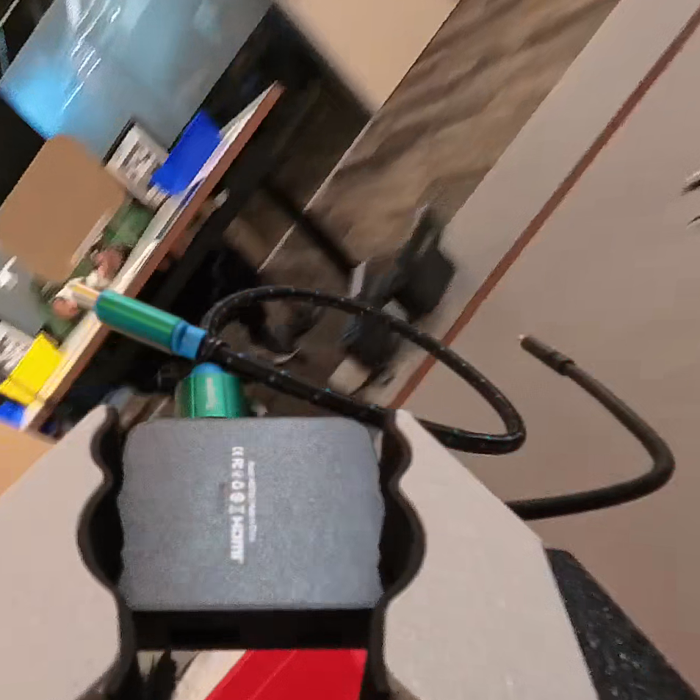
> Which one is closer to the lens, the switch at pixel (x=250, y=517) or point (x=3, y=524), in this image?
Looks like point (x=3, y=524).
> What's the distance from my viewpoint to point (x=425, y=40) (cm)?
It's roughly 460.9 centimetres from the lens.
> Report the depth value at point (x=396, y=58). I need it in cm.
452.3 centimetres, roughly.
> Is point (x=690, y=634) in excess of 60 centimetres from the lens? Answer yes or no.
No
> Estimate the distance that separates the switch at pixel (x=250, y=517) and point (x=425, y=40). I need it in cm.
It's about 493.6 centimetres.
